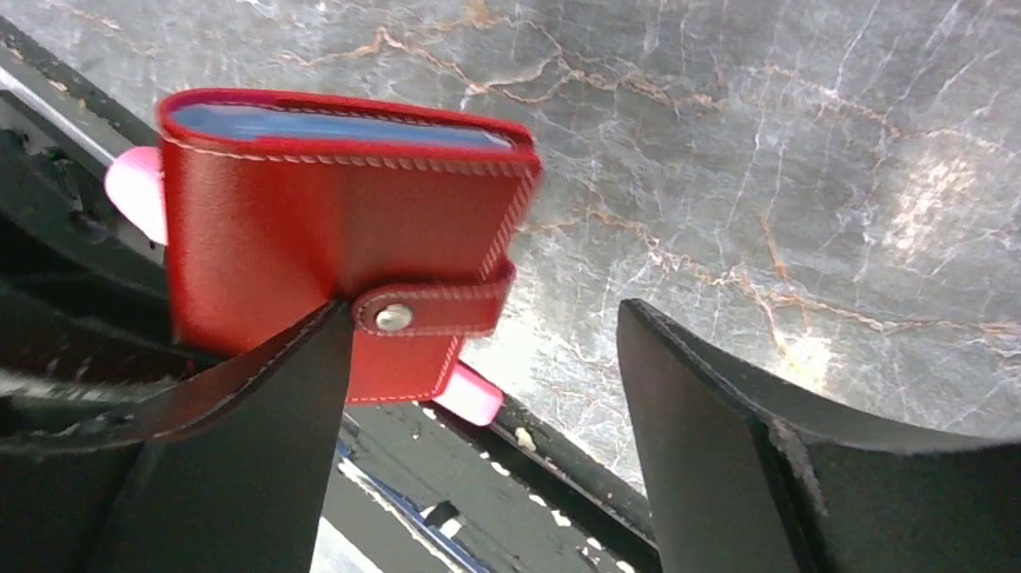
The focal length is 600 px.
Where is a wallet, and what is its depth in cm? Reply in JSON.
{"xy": [344, 199], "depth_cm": 11.9}
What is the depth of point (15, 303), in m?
0.11
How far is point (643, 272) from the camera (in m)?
0.21
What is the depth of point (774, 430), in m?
0.07
